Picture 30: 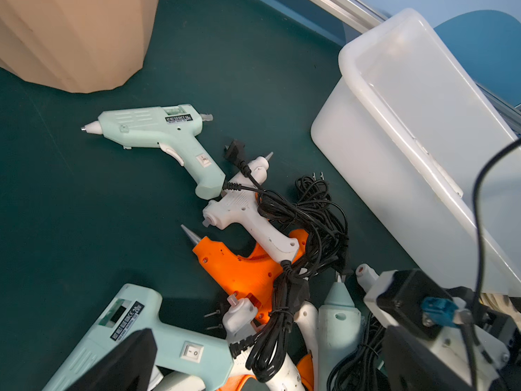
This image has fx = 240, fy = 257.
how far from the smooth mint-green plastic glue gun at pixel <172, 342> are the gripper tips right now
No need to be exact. 12 centimeters.
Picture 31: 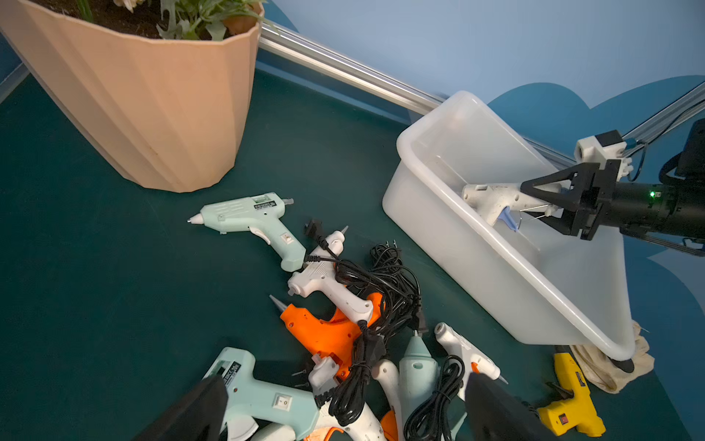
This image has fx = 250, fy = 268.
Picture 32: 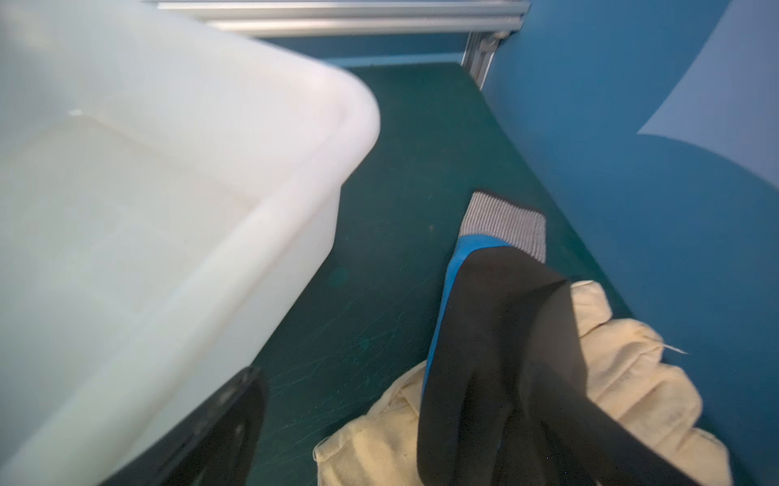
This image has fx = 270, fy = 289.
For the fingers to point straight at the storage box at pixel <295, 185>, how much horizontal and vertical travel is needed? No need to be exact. 4 centimeters to the left and 5 centimeters up.
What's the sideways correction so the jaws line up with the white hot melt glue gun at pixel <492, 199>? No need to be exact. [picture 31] 23 centimeters to the right.
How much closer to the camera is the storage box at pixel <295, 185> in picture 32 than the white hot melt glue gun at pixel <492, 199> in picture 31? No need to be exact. 28 centimeters.
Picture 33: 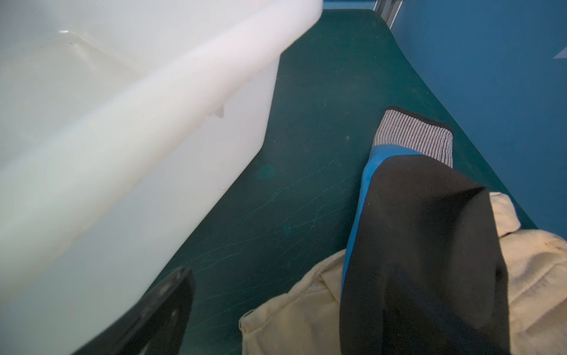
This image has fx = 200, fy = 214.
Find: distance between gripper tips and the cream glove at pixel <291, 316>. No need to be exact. 6 centimeters.
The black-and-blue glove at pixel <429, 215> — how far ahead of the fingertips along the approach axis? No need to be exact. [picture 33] 6 centimeters.
